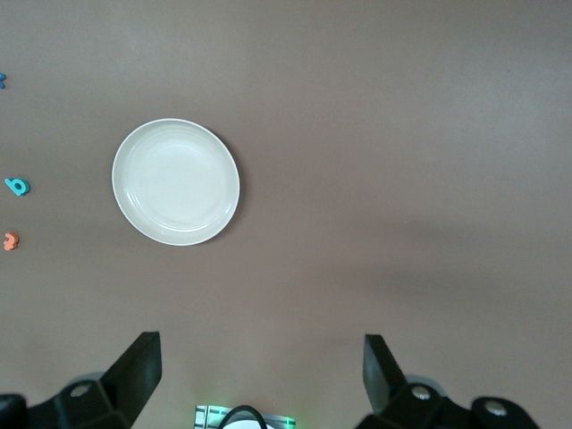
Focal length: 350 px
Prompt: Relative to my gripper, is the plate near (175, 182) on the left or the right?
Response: Left.

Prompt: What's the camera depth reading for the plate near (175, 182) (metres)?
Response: 0.552 m.

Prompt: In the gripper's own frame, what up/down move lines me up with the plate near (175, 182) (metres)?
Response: Up 0.067 m.

